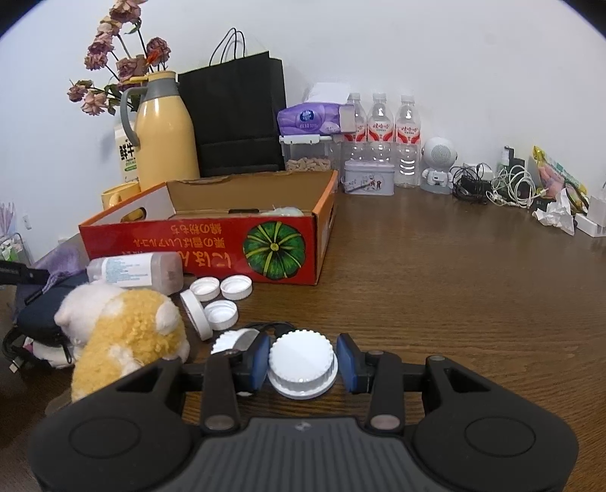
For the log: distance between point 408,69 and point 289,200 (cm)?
46.1 cm
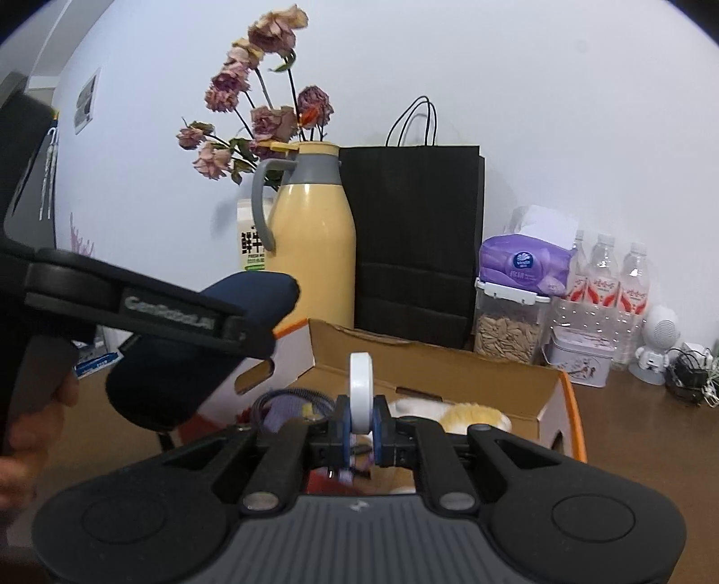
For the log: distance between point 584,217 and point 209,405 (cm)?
62.2 cm
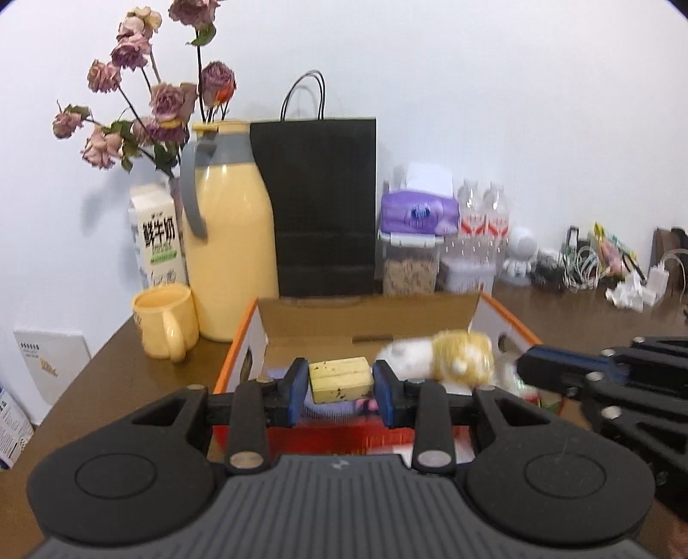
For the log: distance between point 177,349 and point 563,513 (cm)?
41.2 cm
